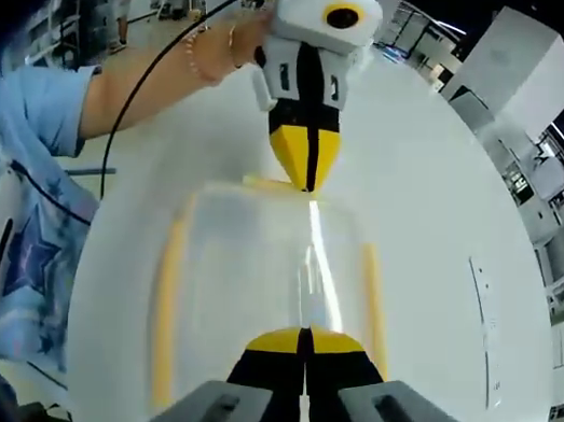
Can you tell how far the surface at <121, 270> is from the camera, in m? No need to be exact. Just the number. 0.18
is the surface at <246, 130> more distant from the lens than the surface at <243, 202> yes
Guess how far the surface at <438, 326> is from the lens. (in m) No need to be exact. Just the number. 0.22
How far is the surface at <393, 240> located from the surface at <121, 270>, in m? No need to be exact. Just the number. 0.32
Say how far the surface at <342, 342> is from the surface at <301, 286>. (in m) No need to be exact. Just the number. 0.13
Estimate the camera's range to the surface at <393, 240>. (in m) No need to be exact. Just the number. 0.27
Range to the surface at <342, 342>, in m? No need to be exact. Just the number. 0.09
